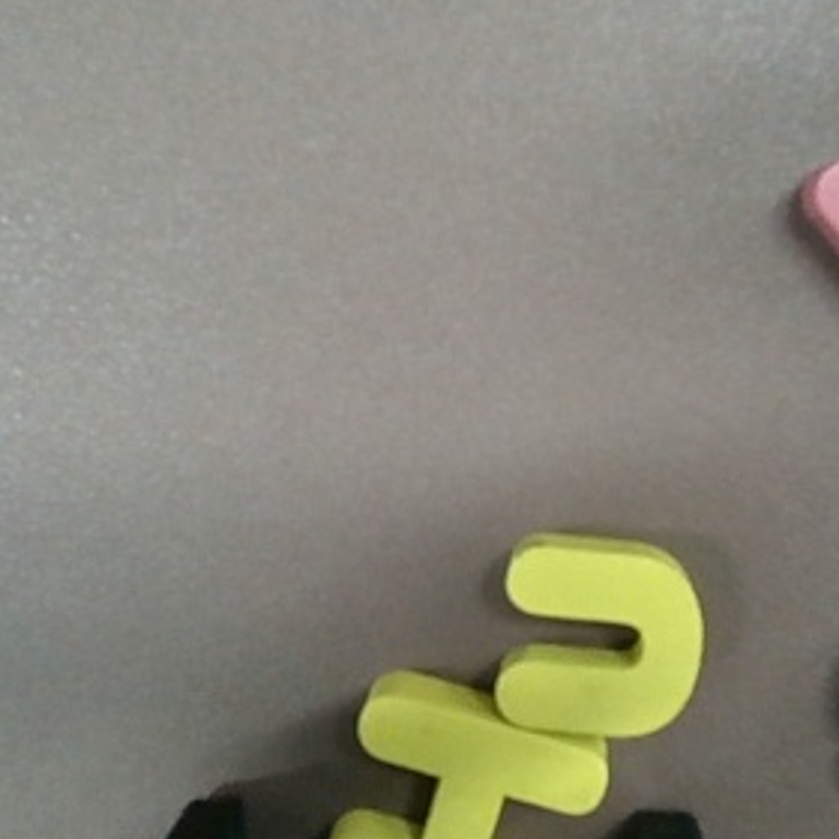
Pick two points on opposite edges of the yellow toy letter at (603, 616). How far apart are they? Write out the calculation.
True size ≈ 2.4 cm
Opposite edges: (593, 732), (611, 541)
Size in pixels = √((611 − 593)² + (732 − 541)²) = 192 px
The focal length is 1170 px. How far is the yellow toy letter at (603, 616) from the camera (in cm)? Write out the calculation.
Distance = focal length × true size / size in pixels = 1170 × 2.4 / 192 = 14.6 cm
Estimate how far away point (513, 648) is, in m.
0.147
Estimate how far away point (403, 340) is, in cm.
14.2
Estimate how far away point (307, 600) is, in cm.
14.9
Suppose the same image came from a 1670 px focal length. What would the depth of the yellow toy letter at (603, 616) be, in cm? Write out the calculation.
Distance = focal length × true size / size in pixels = 1670 × 2.4 / 192 = 20.9 cm
